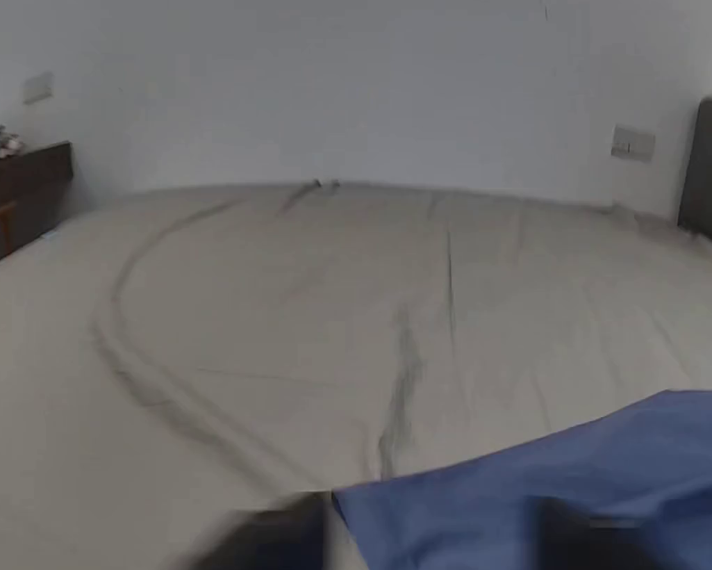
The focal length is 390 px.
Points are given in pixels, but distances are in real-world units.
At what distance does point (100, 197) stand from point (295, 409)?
1390 mm

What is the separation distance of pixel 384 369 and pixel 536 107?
1.080 meters

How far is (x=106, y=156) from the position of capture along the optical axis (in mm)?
1214

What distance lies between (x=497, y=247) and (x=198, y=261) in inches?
20.53

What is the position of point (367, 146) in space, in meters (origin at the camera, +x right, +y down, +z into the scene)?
(0.025, -0.421, 1.163)

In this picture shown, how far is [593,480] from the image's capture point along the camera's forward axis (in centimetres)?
20.6

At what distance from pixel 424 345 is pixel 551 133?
1034 millimetres

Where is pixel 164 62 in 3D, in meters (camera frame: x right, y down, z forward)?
(-0.646, -0.715, 1.084)

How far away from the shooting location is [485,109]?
1085 millimetres

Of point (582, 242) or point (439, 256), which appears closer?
point (439, 256)

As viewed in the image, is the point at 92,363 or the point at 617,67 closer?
the point at 92,363

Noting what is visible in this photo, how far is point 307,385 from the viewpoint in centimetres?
33.9

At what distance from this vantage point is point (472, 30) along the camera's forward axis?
3.254 feet

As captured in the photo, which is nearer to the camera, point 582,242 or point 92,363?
point 92,363

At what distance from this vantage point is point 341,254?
0.644 meters

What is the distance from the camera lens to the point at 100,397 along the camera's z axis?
32.1 cm

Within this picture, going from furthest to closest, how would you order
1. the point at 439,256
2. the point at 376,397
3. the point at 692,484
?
1. the point at 439,256
2. the point at 376,397
3. the point at 692,484

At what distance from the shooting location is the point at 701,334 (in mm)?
395

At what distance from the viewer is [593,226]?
88.7cm

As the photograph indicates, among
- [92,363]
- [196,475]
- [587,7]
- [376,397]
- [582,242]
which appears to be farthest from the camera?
[587,7]

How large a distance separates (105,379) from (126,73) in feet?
4.012

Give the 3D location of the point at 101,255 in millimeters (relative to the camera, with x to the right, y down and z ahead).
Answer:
(-501, -67, 684)

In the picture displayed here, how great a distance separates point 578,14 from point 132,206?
144.5 centimetres
